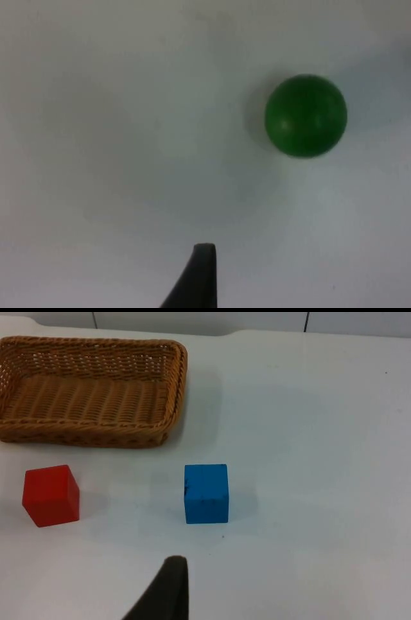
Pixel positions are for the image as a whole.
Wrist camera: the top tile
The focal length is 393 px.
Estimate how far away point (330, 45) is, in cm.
23.7
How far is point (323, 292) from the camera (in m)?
0.24
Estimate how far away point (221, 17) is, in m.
0.23
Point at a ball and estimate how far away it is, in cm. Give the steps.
Position in the image: (305, 115)
Edges: (264, 116), (347, 116)
Apparent size = 347 - 264 = 83 px
Real size ≈ 4.2 cm
Distance from the camera = focal length × real size / apparent size = 393 × 4.2 / 83 = 19.9 cm
